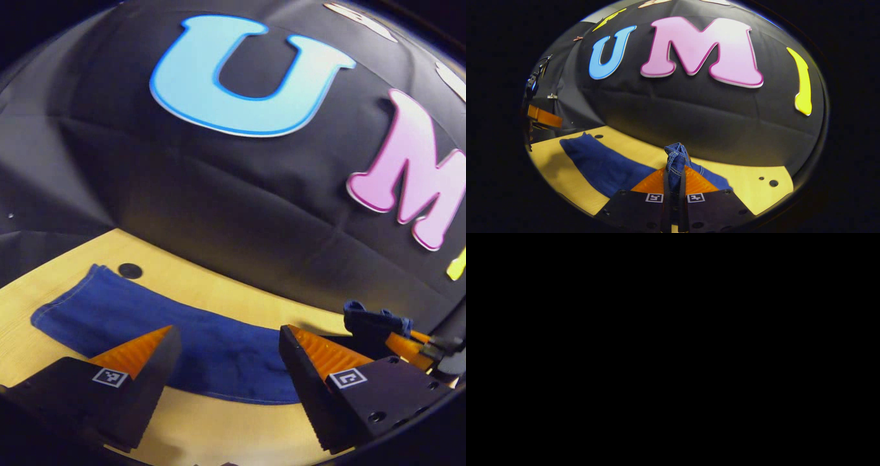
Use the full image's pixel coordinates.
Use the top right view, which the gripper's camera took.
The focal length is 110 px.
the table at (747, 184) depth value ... 21.4 centimeters.
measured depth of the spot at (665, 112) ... 35.0 centimeters.
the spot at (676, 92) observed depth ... 30.8 centimeters.
